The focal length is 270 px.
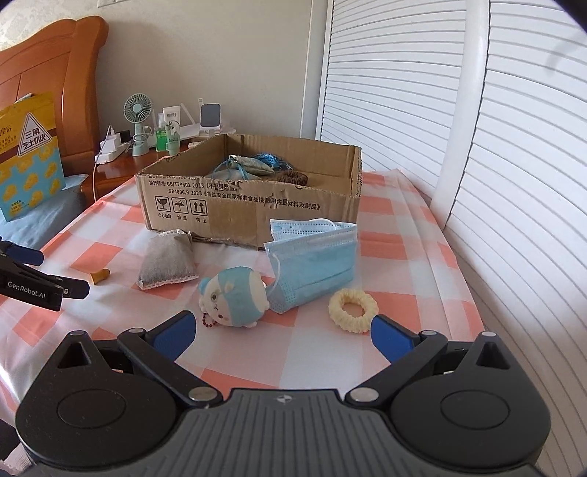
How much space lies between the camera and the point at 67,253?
0.275 meters

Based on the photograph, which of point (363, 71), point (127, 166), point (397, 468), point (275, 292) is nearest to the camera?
point (397, 468)

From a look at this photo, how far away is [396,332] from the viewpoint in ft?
0.344

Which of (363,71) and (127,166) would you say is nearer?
(363,71)

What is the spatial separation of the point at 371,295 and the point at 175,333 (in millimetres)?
188

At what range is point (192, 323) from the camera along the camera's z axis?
0.126 meters

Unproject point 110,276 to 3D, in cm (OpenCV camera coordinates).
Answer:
(-18.7, 2.7, 25.3)

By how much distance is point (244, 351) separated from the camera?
19.5 centimetres

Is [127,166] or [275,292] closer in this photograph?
[275,292]

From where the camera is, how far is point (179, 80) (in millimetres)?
829

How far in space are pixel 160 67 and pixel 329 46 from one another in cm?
64.0

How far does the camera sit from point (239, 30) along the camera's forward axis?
0.762 metres

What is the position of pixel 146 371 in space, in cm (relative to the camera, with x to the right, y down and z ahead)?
(-3.8, 3.3, 6.4)

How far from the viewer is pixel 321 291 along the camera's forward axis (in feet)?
0.777

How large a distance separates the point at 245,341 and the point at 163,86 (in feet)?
3.365

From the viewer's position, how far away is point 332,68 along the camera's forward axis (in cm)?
81.8

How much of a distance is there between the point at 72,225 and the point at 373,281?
1.346ft

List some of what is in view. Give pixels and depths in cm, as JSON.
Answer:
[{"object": "blue-tasselled pouch", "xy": [244, 165], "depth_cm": 41.5}]
